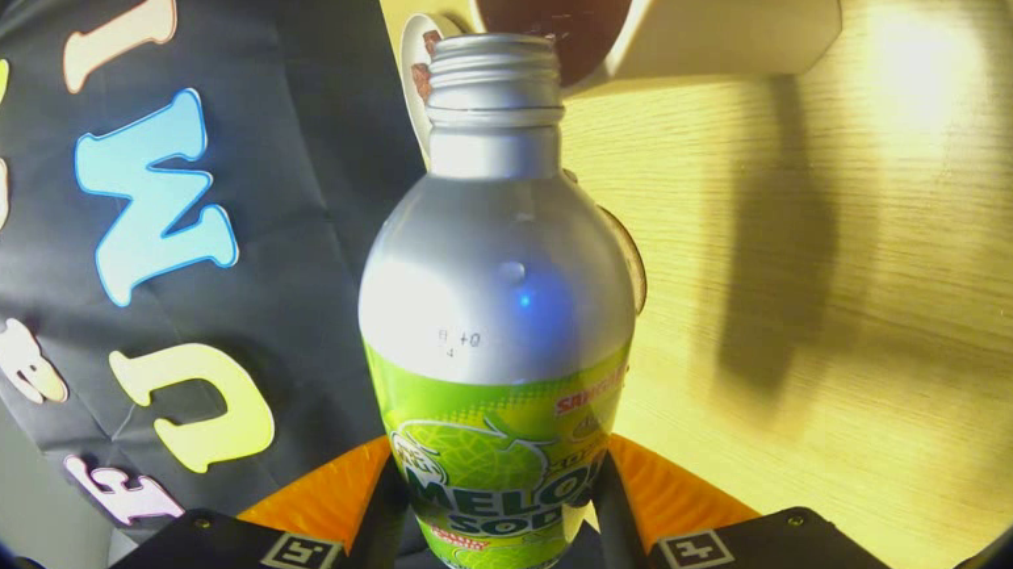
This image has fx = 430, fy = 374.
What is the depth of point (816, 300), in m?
0.170
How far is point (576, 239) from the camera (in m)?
0.080
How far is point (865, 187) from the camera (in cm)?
12.7
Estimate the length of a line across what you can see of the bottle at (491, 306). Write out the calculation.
Real size ≈ 5.7 cm
Opposite edges: (363, 338), (628, 272)
Size in pixels = √((628 - 363)² + (338 - 272)²) = 273 px
